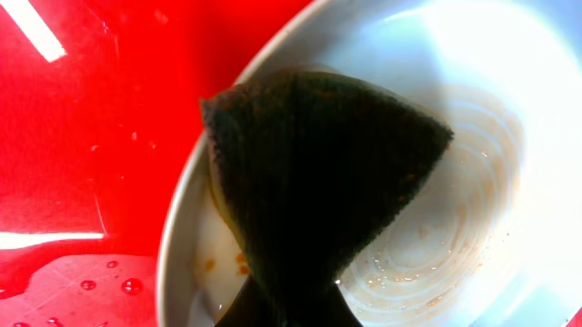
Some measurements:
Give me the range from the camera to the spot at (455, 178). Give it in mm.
113 mm
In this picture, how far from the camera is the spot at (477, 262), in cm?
13.6 cm
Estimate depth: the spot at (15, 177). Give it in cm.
7.1 cm
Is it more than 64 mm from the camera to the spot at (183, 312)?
yes
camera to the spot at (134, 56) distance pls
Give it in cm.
7.1 cm
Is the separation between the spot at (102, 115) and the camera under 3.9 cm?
no
